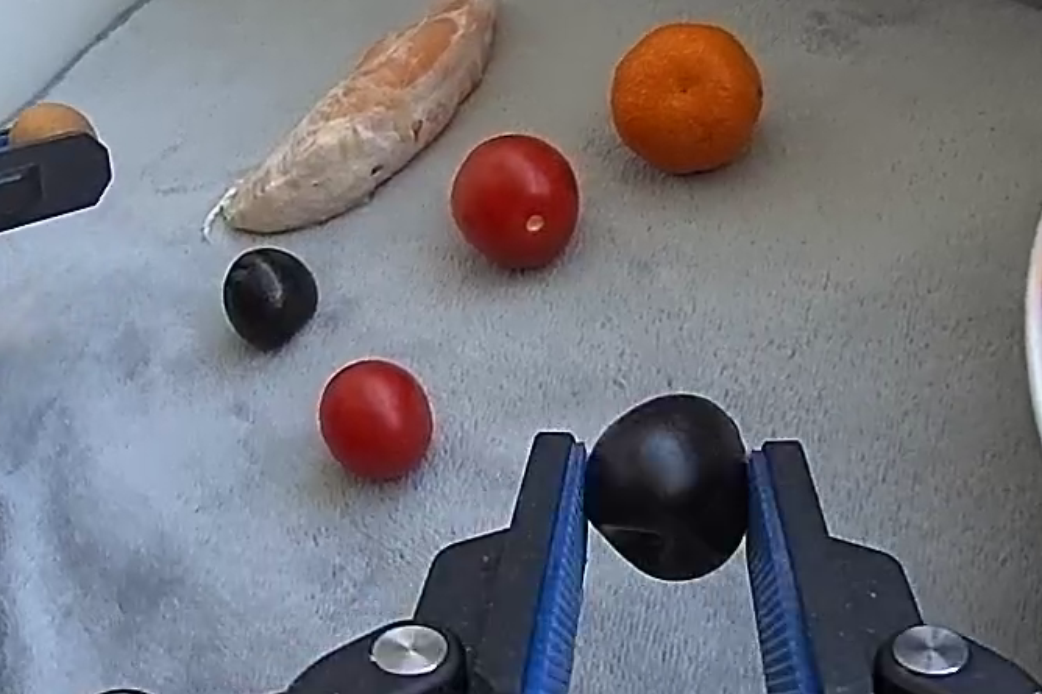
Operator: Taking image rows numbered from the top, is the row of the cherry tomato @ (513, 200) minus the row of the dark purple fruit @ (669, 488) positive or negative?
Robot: negative
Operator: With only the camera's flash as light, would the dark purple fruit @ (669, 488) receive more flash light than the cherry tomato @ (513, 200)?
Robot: yes
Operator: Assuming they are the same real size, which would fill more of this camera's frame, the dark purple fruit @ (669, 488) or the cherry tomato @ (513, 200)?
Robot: the dark purple fruit
